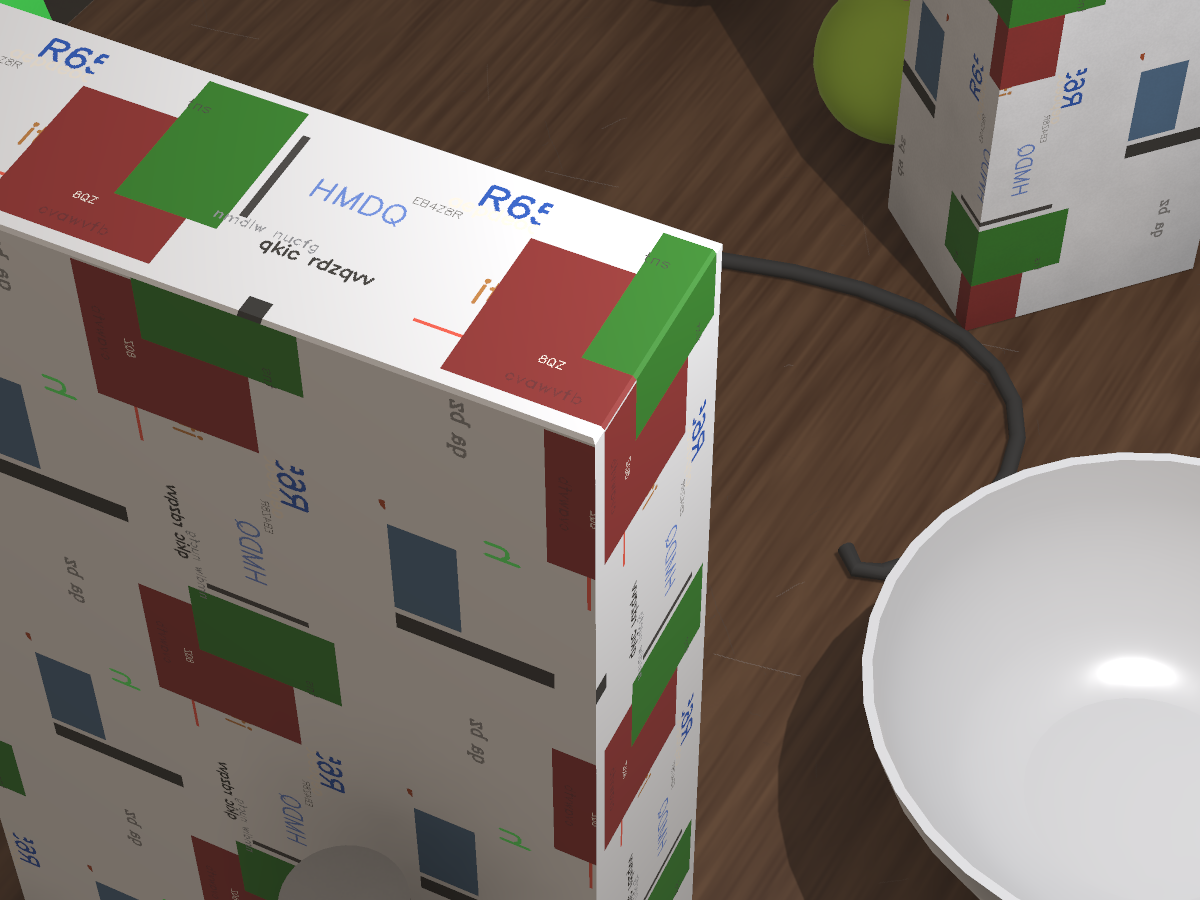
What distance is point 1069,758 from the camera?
0.824 meters

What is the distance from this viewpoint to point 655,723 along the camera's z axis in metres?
0.624

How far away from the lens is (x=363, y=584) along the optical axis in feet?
1.894

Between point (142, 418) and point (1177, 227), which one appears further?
point (1177, 227)

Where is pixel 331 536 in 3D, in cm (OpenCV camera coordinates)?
(-5.6, 1.8, 57.0)

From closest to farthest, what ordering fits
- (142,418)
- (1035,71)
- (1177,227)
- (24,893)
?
(142,418), (24,893), (1035,71), (1177,227)

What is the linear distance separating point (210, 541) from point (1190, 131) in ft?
1.444

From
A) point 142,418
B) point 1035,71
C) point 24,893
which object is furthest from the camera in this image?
point 1035,71

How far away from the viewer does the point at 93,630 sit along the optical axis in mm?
645

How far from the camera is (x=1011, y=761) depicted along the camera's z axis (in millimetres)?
822

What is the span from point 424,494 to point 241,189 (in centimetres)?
7.2

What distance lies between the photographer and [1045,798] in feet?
2.672

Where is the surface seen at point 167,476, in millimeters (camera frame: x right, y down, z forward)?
(-92, 6, 582)

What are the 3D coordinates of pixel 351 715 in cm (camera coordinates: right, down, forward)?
(-5.6, 6.0, 61.9)

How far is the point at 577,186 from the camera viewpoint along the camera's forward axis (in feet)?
3.253

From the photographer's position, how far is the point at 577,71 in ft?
3.387

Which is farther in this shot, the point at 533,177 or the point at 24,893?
the point at 533,177

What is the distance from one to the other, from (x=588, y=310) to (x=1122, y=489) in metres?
0.348

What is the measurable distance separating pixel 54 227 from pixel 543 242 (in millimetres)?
97

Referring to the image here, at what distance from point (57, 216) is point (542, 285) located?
9.9cm

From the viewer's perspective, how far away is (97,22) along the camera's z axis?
105.1 cm

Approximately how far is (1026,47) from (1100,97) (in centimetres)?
4.3
